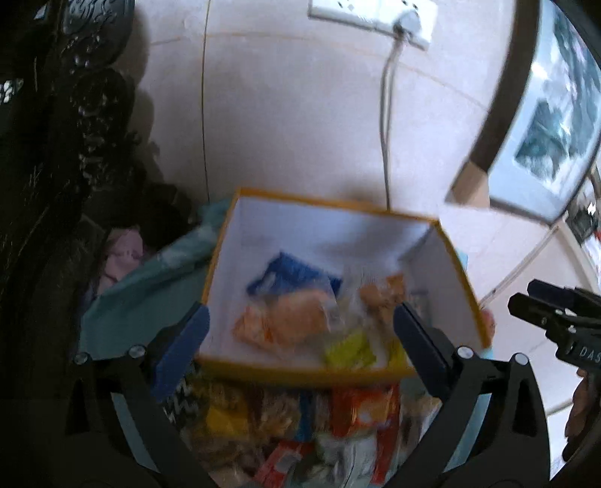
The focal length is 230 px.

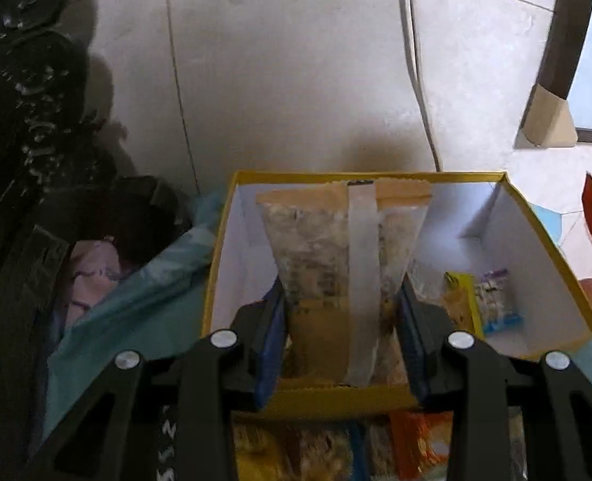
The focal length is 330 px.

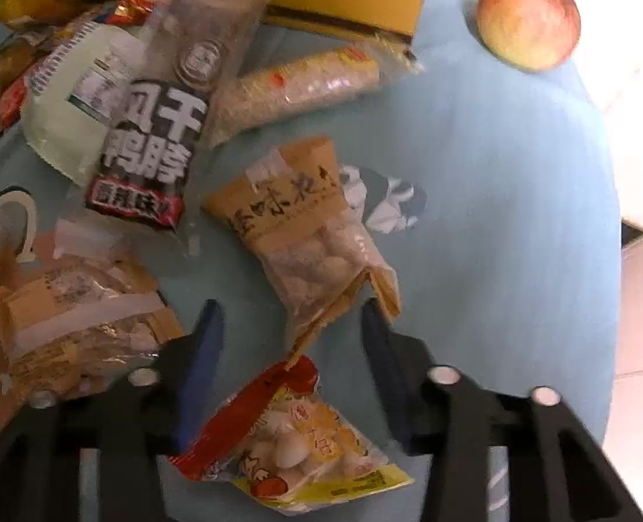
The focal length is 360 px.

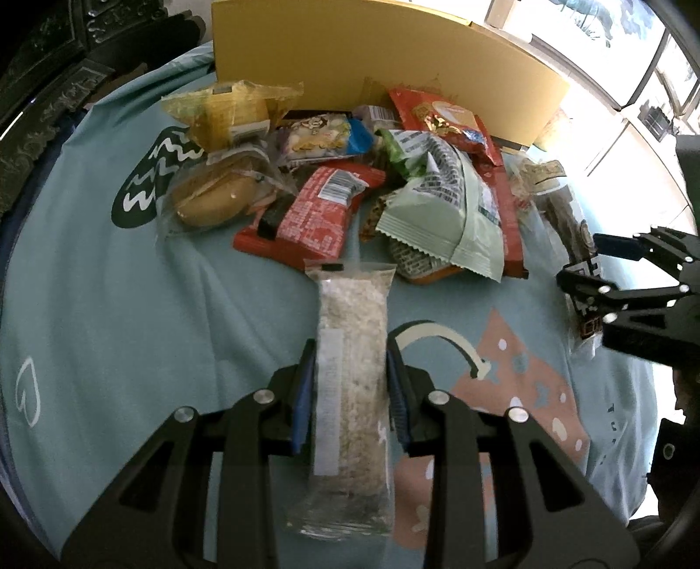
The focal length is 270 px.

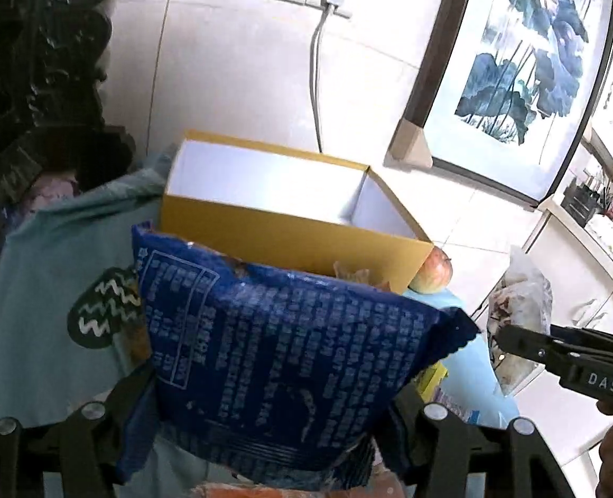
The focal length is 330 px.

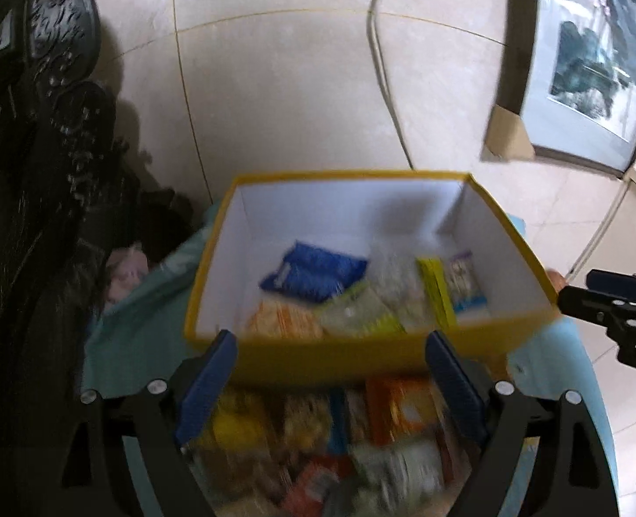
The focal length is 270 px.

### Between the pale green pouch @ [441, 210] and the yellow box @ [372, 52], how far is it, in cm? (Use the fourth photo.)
Roughly 13.6 cm in a straight line.

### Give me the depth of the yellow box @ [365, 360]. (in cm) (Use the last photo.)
Maybe 19.0 cm.

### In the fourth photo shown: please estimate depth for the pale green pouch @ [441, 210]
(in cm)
Approximately 12.3 cm.

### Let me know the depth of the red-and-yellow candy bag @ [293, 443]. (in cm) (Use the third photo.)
Around 10.9 cm.

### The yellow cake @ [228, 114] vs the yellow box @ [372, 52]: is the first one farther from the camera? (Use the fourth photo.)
No

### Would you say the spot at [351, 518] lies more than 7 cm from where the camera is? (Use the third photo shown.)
Yes

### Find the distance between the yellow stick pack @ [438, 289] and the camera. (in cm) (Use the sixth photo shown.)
Roughly 28.5 cm from the viewpoint.

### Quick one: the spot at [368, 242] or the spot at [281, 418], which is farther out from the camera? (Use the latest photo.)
The spot at [368, 242] is farther.

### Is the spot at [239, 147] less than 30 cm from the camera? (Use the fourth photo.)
Yes

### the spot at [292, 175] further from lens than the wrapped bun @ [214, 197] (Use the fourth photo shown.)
Yes

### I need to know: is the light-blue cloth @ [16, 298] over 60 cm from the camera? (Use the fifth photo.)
No

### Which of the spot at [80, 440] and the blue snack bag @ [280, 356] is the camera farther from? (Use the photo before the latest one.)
The blue snack bag @ [280, 356] is the farther one.

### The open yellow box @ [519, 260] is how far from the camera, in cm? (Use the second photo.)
Around 31.9 cm.

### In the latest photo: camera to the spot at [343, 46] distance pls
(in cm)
Roughly 26.8 cm from the viewpoint.

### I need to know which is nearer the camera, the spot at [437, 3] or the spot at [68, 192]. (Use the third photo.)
The spot at [68, 192], by the look of it.

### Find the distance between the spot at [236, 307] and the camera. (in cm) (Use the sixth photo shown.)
Roughly 29.6 cm from the viewpoint.

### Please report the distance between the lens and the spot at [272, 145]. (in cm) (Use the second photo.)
Around 39.9 cm.

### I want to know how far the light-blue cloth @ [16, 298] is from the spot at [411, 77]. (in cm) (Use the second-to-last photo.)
Approximately 73.6 cm.

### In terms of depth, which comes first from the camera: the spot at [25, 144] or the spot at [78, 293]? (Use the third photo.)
The nearer one is the spot at [78, 293].

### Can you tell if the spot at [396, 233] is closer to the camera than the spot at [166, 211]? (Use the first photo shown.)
No

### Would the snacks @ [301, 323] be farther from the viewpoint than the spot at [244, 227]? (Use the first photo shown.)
No

